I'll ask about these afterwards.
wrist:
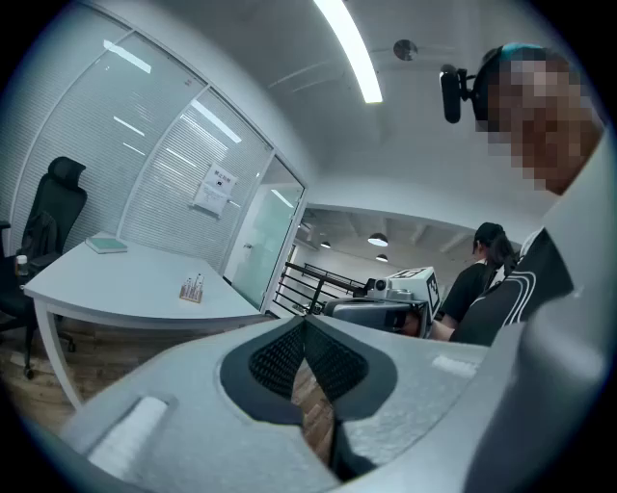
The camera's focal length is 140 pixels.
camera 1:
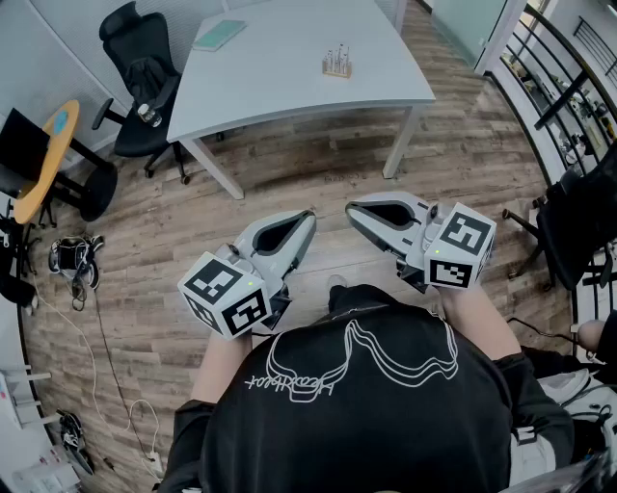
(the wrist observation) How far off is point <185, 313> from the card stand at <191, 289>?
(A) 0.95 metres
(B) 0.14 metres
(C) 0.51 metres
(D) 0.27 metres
B

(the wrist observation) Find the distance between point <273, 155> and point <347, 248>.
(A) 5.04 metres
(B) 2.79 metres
A

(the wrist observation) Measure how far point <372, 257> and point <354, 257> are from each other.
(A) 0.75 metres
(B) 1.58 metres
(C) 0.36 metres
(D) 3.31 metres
A

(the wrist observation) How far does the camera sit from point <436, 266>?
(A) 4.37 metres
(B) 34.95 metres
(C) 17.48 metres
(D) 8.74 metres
A

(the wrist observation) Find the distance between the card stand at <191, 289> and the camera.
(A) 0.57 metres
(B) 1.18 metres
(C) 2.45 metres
A

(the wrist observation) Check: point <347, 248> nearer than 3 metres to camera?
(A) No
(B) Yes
A

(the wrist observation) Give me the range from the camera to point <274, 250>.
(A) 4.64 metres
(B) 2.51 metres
B

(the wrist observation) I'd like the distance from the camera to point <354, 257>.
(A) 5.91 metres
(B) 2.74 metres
A

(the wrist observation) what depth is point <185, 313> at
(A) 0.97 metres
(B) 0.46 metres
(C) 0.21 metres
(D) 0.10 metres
B

